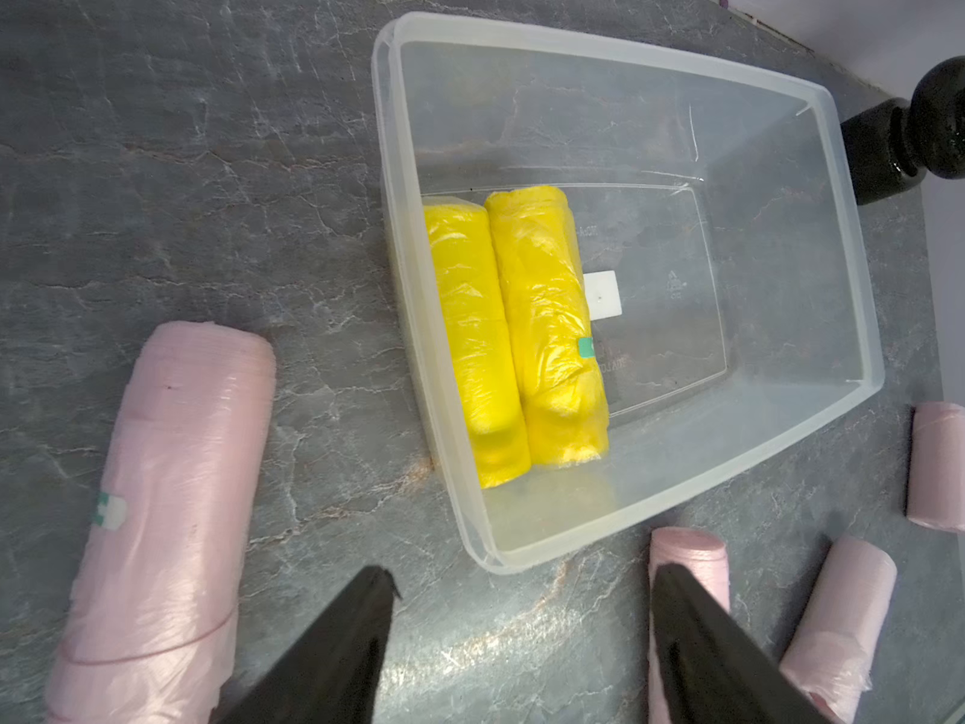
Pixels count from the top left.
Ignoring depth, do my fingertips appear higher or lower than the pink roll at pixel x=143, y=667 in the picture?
The fingertips are higher in the picture.
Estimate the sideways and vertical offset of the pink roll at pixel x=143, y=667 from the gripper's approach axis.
To line the gripper up with the pink roll at pixel x=143, y=667 in its own frame, it should move 12.2 centimetres to the left and 5.8 centimetres down.
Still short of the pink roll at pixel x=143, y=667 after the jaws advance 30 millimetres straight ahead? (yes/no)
no
